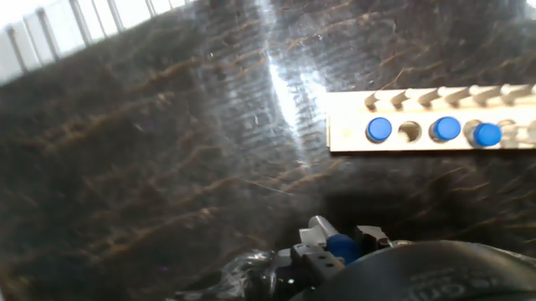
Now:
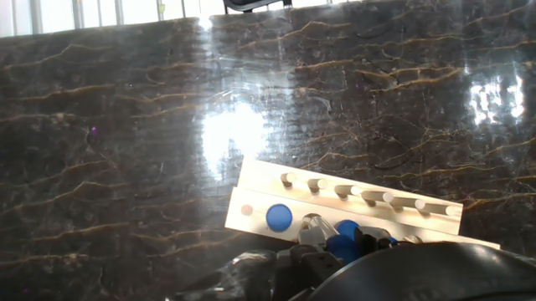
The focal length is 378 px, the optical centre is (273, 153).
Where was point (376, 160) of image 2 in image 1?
[451, 65]
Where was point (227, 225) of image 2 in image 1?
[332, 149]
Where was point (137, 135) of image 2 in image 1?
[229, 96]
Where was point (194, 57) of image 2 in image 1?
[259, 13]
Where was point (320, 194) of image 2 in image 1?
[404, 109]
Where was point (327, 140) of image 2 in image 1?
[399, 58]
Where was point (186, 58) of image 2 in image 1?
[252, 16]
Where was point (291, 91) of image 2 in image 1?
[354, 21]
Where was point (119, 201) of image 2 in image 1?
[229, 157]
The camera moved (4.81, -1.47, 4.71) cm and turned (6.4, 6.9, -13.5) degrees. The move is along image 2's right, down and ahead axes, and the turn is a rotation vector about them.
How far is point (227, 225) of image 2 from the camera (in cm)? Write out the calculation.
In image 1: (332, 149)
Lens distortion: small
With the camera's turn undone = (332, 149) rotated by (-6.4, -6.9, 13.5) degrees = (281, 199)
Shift in x = 281 - 227 = 54 px
Pixels from centre = 281 - 273 = 8 px
Depth = (focal length · move right - pixels from centre · move ahead) / shift = (378 · 4.81 - 8 · 4.71) / 54 = (1818.18 - 37.68) / 54 = 1780.5 / 54 = 33.0 cm
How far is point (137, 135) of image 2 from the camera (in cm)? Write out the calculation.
In image 1: (229, 96)
Lens distortion: small
With the camera's turn undone = (229, 96) rotated by (-6.4, -6.9, 13.5) degrees = (193, 124)
Shift in x = 193 - 137 = 56 px
Pixels from centre = 193 - 273 = -80 px
Depth = (focal length · move right - pixels from centre · move ahead) / shift = (378 · 4.81 - (-80) · 4.71) / 56 = (1818.18 - (-376.8)) / 56 = 2194.98 / 56 = 39.2 cm
